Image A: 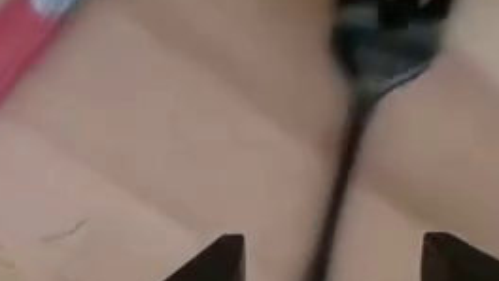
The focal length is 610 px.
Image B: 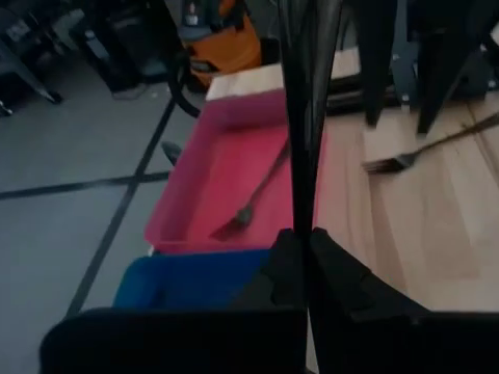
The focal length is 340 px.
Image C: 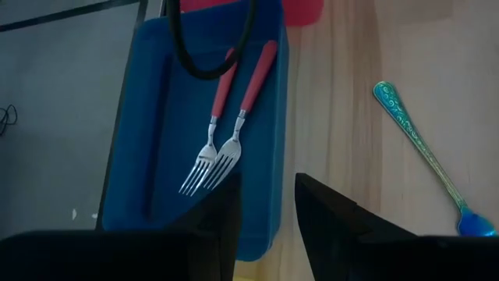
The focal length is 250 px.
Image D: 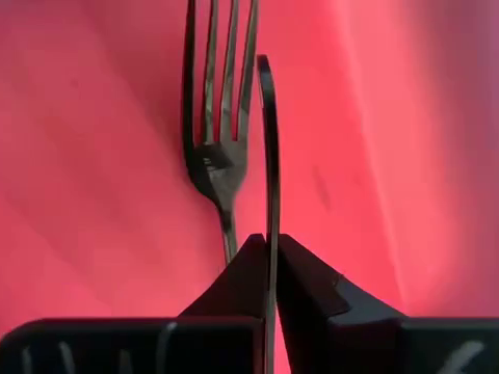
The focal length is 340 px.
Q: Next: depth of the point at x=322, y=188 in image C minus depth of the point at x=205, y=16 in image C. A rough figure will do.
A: Estimated -20 cm.
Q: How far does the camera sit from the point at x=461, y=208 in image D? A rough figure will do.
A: Roughly 19 cm from the viewpoint.
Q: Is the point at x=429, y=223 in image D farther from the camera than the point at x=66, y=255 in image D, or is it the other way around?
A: It's the point at x=429, y=223 in image D.
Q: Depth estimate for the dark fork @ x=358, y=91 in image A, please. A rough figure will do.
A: It's roughly 15 cm from the lens.
